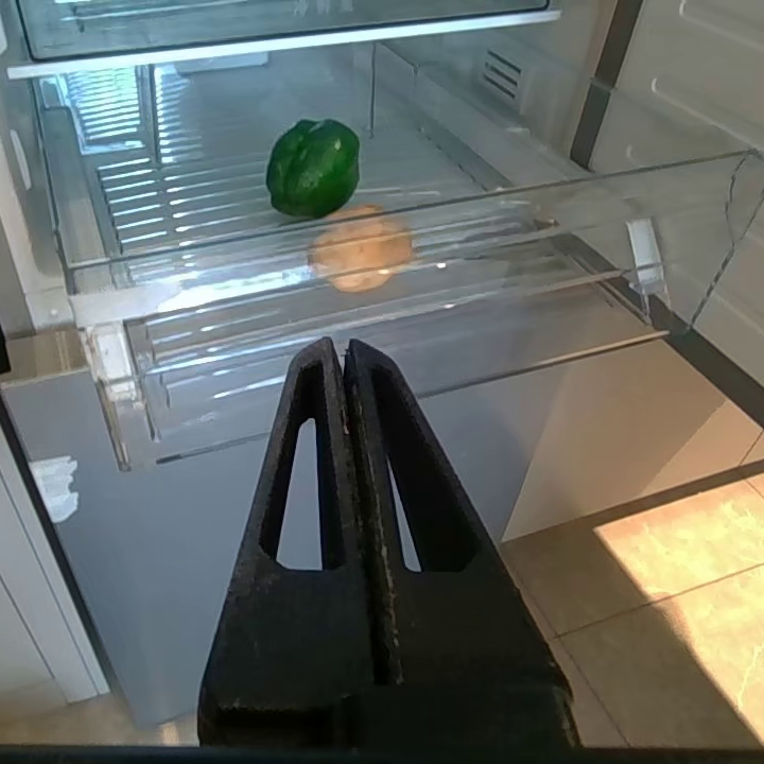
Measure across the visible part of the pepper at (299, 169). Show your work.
Physical span: about 8.2 cm
Edges: (266, 169), (359, 169)
Span in the image = 359 - 266 = 93 px
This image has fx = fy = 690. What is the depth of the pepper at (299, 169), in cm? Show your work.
Depth = focal length * physical span / span in the image = 690 * 8.2 / 93 = 60.8 cm
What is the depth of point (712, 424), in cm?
116.5
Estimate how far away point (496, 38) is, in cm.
68.1
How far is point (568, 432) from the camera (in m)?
1.012
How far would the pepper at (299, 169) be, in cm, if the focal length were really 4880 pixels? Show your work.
Depth = focal length * physical span / span in the image = 4880 * 8.2 / 93 = 430.3 cm
